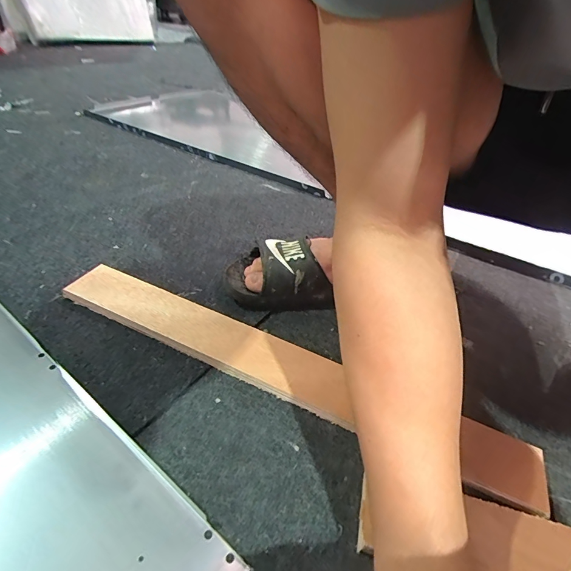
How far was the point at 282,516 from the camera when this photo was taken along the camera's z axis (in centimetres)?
29.0

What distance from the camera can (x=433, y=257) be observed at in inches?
10.06

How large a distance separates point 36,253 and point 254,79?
0.388 m

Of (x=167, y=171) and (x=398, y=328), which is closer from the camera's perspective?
(x=398, y=328)

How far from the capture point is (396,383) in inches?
9.31

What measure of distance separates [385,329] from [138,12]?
7.195 feet

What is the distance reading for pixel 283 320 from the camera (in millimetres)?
459

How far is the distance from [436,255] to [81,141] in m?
0.864

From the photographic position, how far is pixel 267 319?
1.501 ft

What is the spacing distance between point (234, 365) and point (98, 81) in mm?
1295

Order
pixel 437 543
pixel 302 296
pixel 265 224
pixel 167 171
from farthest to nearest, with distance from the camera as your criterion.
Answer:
pixel 167 171 > pixel 265 224 > pixel 302 296 > pixel 437 543

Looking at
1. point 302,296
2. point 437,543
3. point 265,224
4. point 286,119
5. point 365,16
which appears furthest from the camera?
point 265,224

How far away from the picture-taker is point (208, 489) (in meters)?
0.298

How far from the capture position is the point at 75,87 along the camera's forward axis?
1.085 meters

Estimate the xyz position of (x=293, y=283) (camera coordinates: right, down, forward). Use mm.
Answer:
(11, -2, 463)

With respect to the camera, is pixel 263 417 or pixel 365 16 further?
pixel 263 417

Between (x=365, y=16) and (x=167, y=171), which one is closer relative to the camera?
(x=365, y=16)

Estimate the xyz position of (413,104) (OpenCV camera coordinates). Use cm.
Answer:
(7.1, -10.0, 19.8)

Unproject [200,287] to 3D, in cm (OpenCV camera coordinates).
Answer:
(-11.4, 0.3, 48.3)

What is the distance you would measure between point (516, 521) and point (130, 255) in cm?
52.3

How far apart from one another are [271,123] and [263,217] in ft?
0.997

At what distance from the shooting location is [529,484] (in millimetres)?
318

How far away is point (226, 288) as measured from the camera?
475 millimetres
